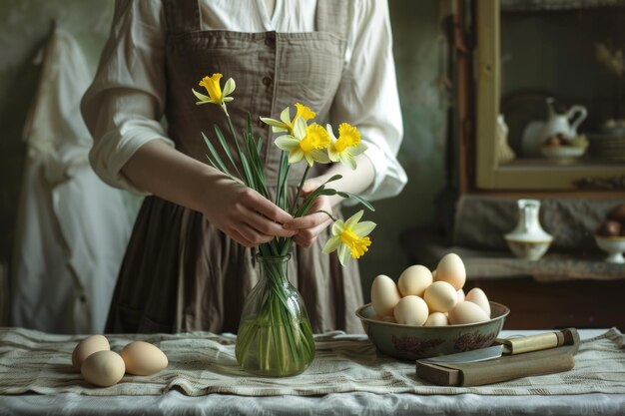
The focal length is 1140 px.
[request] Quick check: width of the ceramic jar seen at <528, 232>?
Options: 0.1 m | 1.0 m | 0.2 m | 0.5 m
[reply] 0.1 m
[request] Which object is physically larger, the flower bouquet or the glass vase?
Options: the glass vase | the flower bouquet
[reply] the flower bouquet
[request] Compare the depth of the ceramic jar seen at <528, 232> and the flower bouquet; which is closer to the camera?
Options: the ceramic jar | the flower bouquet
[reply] the flower bouquet
